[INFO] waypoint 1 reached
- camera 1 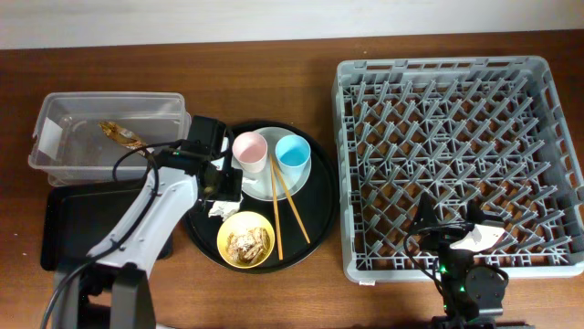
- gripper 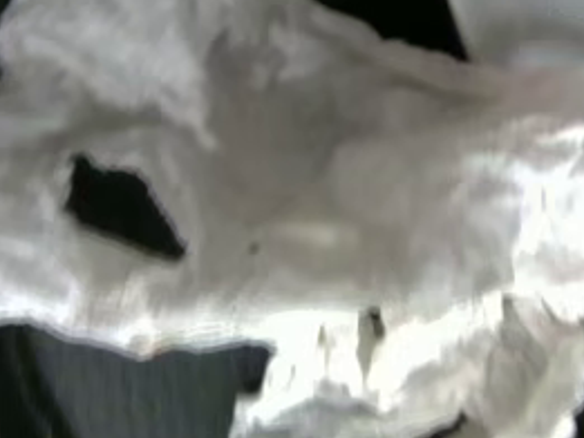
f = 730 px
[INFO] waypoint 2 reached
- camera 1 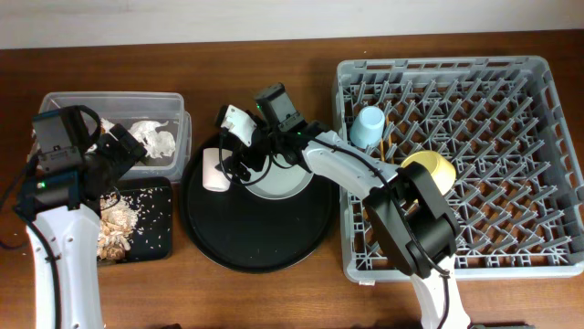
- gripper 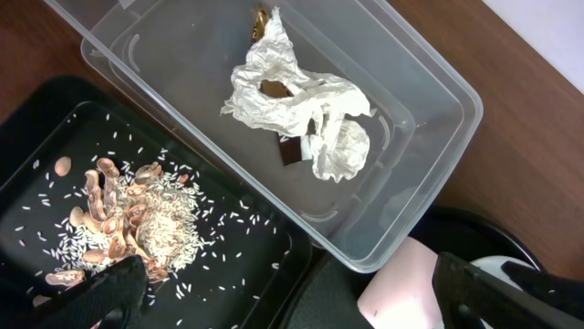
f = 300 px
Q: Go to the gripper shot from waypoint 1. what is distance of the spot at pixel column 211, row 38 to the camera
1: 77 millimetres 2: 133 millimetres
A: 2: 133 millimetres
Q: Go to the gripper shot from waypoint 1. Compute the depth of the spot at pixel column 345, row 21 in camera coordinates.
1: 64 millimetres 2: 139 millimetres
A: 2: 139 millimetres
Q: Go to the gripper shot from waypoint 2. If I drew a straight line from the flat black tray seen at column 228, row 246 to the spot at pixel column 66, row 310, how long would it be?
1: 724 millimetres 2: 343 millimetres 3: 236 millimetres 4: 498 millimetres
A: 3: 236 millimetres
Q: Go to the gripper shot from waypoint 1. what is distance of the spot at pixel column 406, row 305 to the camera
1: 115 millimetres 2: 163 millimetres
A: 1: 115 millimetres
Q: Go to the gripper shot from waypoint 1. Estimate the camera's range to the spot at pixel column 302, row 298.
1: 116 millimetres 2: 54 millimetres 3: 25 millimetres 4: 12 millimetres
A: 1: 116 millimetres
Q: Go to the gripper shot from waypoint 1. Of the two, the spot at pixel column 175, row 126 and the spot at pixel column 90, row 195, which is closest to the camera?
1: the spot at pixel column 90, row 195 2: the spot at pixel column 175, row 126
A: 2: the spot at pixel column 175, row 126
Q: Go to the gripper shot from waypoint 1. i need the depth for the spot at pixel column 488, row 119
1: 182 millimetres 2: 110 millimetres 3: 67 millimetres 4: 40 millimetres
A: 2: 110 millimetres
